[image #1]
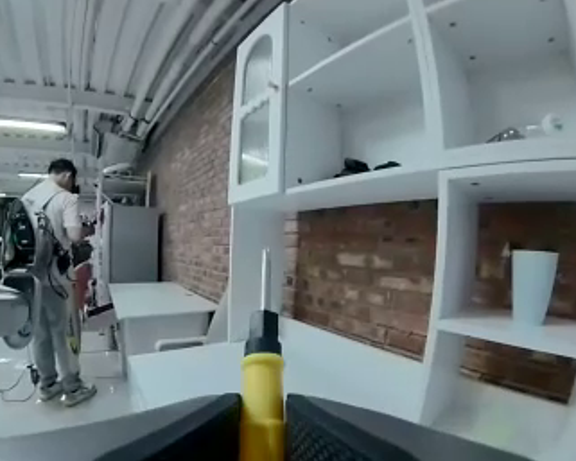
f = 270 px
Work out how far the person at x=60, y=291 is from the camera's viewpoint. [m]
1.339
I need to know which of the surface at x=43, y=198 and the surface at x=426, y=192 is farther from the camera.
surface at x=43, y=198
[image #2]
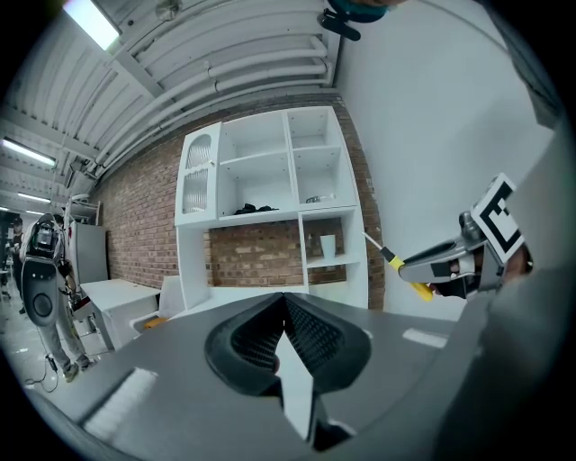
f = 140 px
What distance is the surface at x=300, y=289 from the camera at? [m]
0.806
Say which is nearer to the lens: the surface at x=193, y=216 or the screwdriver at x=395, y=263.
screwdriver at x=395, y=263
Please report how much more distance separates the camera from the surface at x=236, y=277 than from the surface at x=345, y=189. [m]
0.258
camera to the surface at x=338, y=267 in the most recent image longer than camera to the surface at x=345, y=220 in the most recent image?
Yep.
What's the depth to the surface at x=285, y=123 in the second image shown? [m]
0.673
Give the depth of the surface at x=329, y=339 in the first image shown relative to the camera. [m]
0.867
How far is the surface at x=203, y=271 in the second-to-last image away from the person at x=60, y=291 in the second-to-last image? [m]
0.990
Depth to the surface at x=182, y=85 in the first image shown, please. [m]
2.194
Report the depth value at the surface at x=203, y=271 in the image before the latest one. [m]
1.925
